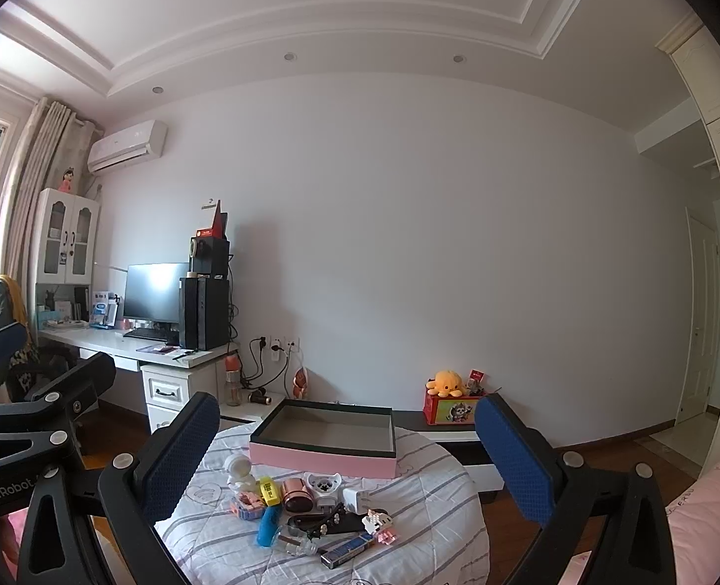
Prompt: what depth is the point at (x=136, y=396) at
No need to be exact.
Response: 174 cm

Prompt: Tell me the distance from the viewpoint to the point at (x=536, y=297). No need to be exact.
Response: 165 cm

Prompt: how far the point at (x=301, y=503) from the point at (x=297, y=333)
No need to be exact.
Response: 134 cm

Prompt: How far away from the viewer does the point at (x=406, y=305) sit? No need to be exact.
Response: 167 cm

